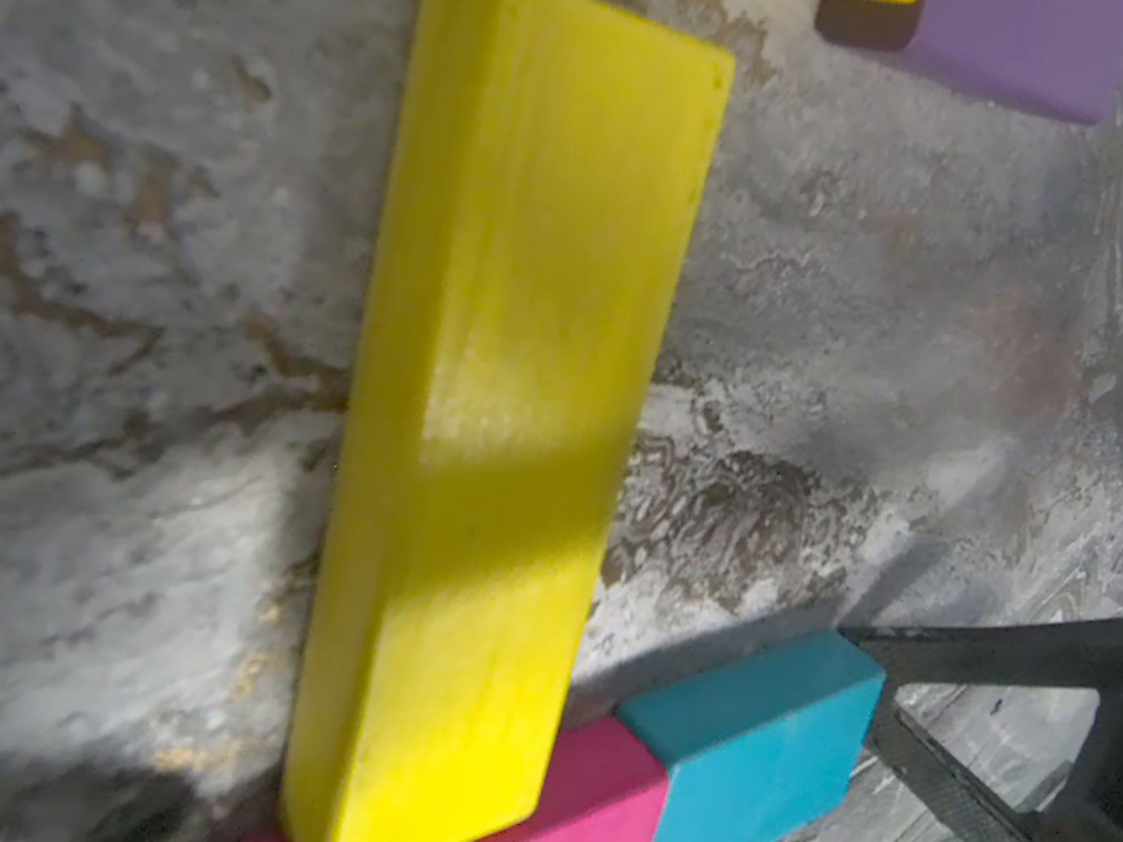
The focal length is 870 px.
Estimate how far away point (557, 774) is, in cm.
12.1
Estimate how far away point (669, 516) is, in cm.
12.9
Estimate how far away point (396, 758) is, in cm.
9.2
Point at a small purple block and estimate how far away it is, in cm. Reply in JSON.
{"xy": [1019, 27], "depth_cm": 11.5}
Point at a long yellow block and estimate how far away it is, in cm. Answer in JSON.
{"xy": [558, 120], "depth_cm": 7.5}
